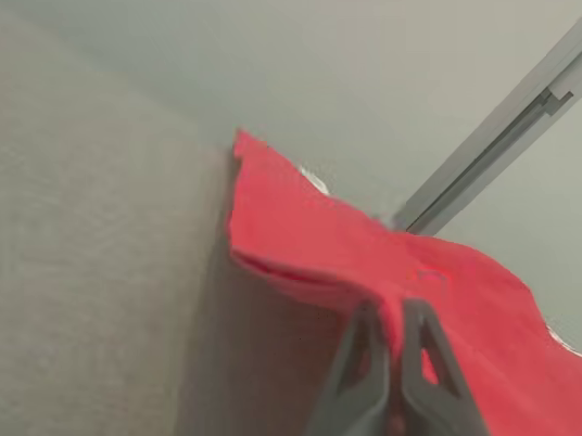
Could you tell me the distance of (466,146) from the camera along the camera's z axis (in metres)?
0.642

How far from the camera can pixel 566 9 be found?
0.542 meters

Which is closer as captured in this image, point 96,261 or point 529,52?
point 96,261

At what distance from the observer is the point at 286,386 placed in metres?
0.212

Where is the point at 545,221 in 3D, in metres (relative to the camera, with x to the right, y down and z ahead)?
(0.349, 0.002, 0.689)

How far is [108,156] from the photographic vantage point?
0.875ft

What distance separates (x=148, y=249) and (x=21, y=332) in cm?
6.5

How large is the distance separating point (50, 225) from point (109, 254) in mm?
22

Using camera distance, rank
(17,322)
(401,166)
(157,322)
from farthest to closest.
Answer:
(401,166) → (157,322) → (17,322)

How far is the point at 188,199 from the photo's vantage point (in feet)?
0.900

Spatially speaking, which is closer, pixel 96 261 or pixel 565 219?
pixel 96 261

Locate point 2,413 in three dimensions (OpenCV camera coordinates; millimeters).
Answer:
(-76, 53, 154)

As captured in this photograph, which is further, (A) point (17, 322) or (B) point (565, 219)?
(B) point (565, 219)

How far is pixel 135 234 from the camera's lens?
0.769ft

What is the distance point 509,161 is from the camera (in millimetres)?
651

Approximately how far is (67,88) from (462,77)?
1.431 ft

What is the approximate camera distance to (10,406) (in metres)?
0.156

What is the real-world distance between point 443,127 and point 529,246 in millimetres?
230

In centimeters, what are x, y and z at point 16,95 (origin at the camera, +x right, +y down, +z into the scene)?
(-11.6, -5.2, 26.5)

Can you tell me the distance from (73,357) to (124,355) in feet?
0.051

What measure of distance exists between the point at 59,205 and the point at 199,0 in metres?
0.422

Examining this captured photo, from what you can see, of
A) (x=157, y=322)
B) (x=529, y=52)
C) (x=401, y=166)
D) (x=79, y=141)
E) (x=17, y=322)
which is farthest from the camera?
(x=401, y=166)

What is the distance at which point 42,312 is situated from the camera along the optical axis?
0.603ft
